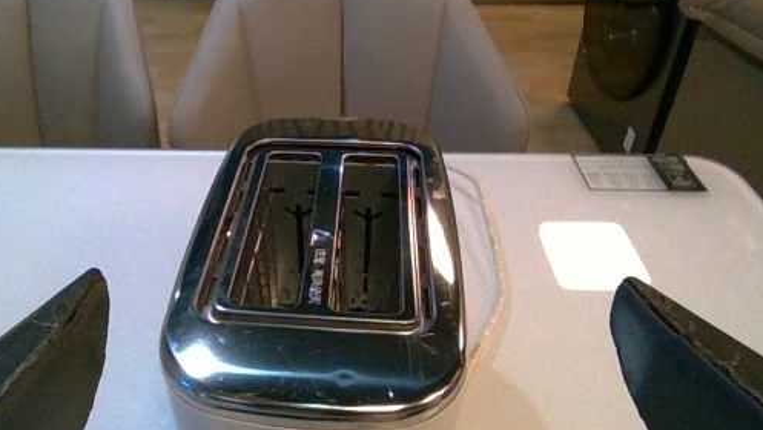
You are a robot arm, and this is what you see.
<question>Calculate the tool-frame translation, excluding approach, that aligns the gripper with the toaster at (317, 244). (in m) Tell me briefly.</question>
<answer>It's 0.004m left and 0.144m down in the gripper's frame.</answer>
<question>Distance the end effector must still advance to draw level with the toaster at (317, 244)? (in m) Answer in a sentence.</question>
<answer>Moving straight along its axis, the tool tip reaches the level of the toaster at (317, 244) after 0.197m.</answer>
